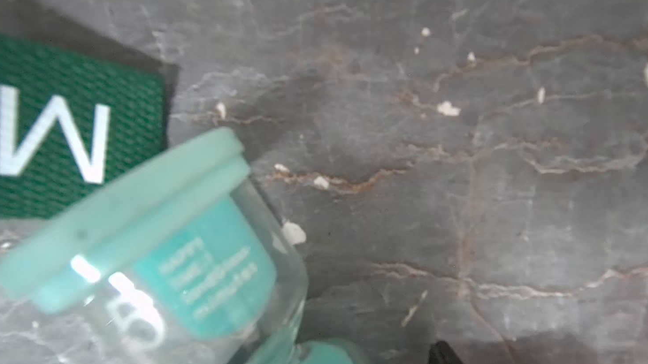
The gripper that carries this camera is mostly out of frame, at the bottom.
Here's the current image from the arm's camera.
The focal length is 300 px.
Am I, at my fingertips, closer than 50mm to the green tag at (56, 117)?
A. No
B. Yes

A.

